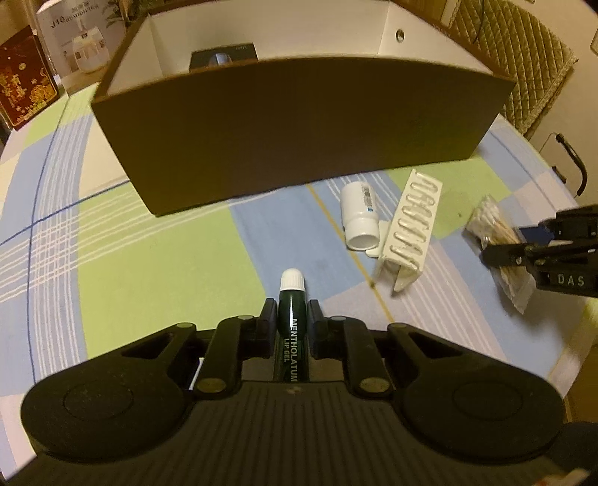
(1) Please give distance of the white slotted plastic rack near (411, 228) from the dark small box near (223, 58). Answer in cm. Digits only.
Solution: 26.7
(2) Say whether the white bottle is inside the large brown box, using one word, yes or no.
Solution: No
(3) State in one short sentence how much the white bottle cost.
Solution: I can't tell the bottle's price from the photo.
(4) Estimate, in the real 3D scene, the distance from the dark green lip gel tube near (290, 322) to the brown cardboard box near (299, 123). Answer in cm. Digits only.
Solution: 12.3
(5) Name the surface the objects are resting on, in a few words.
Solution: A table with a plaid tablecloth
(6) Going by depth from the camera, is the white slotted plastic rack near (411, 228) the nearer one relative to the white pill bottle near (359, 217)? Reply YES or NO.
Solution: YES
